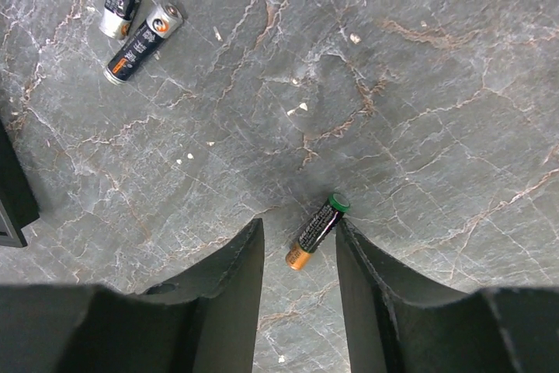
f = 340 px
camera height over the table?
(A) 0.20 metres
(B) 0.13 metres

(B)

